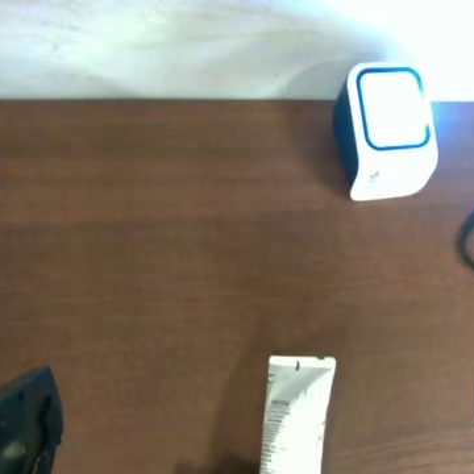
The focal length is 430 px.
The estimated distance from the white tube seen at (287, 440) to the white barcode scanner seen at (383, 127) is 0.311 m.
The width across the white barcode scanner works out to 0.103 m.
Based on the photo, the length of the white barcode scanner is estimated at 0.145 m.
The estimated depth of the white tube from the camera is 0.332 m.
